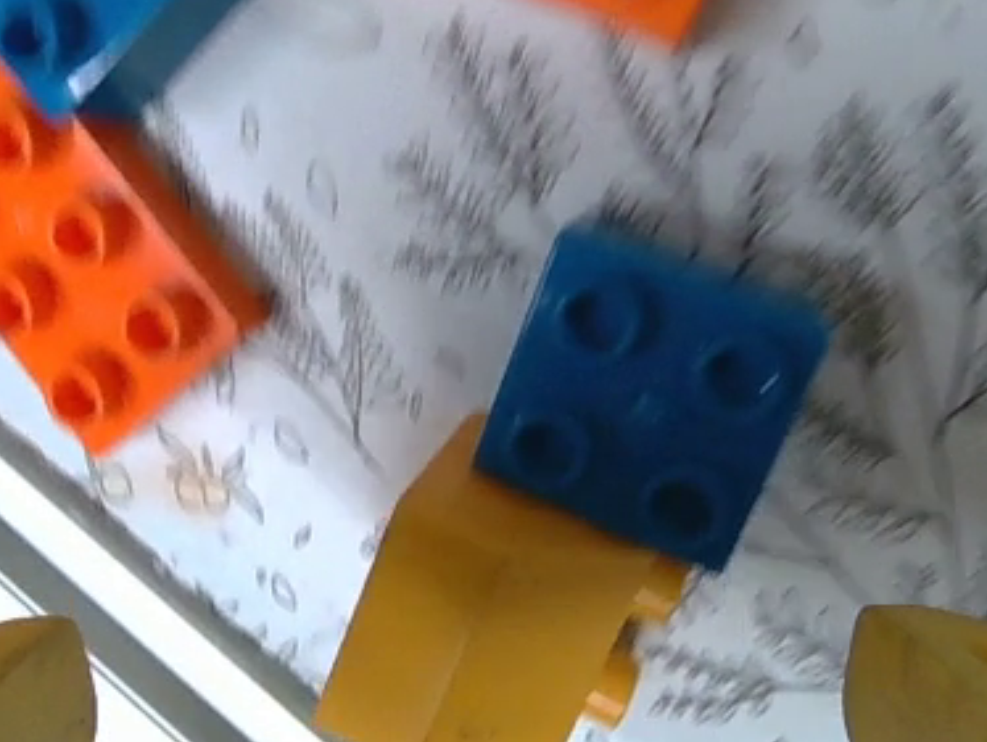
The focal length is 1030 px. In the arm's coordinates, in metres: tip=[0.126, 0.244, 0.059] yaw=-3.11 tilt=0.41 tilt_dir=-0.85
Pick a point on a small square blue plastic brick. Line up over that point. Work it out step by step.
Small square blue plastic brick: at (655, 392)
Where the gripper would land: (508, 585)
Gap right in the image ≈ 0.015 m
Gap up in the image ≈ 0.019 m
Image right, in the arm's axes = (cos(yaw), sin(yaw)) = (cos(-3.11), sin(-3.11)) = (-1.000, -0.032)
Image up, in the arm's axes = (-sin(yaw), cos(yaw)) = (0.032, -1.000)
Move = gap right × image right + gap up × image up = 0.015 × (-1.000, -0.032) + 0.019 × (0.032, -1.000) = (-0.014, -0.019) m
Goal = tip + move = (0.126, 0.244) + (-0.014, -0.019) = (0.112, 0.225) m
Distance to move = √((-0.014)² + (-0.019)²) = 0.024 m
Lined up already (within 0.02 m)? 0.024 ≥ 0.02, so no
